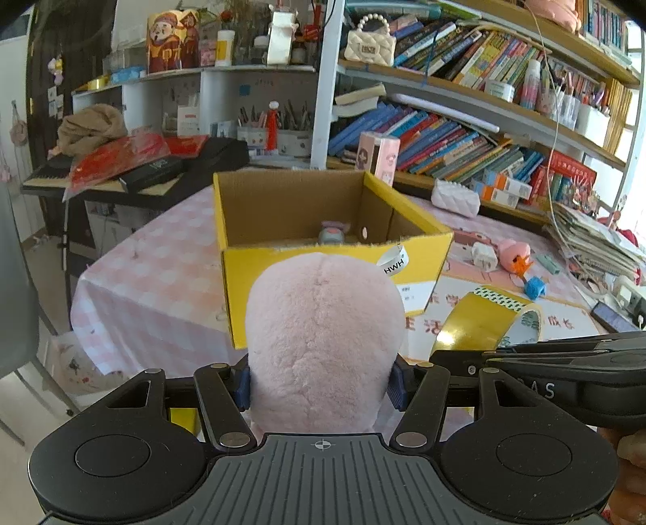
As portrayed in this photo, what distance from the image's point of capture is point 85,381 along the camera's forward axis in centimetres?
82.6

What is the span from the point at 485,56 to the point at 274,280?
0.86 metres

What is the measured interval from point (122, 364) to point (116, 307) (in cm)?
17.5

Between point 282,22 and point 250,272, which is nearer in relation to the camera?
point 250,272

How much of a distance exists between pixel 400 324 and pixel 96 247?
161.2 cm

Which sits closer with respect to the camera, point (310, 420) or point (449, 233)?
point (310, 420)

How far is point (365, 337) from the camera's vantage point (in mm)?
106

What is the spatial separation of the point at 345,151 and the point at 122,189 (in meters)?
0.59

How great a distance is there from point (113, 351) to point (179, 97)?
3.486 ft

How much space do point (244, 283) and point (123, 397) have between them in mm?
175

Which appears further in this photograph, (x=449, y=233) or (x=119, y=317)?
(x=119, y=317)

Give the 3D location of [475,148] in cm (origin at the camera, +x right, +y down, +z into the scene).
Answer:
(42.4, -36.7, 71.6)

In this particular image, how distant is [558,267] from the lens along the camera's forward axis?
552mm

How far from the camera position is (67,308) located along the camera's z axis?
1.03 metres

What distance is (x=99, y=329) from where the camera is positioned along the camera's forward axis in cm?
39.0

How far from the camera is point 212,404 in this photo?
0.239 feet

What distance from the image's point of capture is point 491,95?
569mm

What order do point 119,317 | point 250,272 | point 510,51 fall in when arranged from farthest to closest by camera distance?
point 510,51 > point 119,317 > point 250,272

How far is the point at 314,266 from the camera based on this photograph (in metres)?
0.12

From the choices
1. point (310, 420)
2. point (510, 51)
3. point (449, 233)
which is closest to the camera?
point (310, 420)

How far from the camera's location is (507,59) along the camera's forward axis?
53.5 centimetres

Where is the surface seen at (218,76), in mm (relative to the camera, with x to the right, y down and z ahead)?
(-350, -666, 784)

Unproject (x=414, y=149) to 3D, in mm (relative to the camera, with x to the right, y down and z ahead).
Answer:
(248, -359, 759)
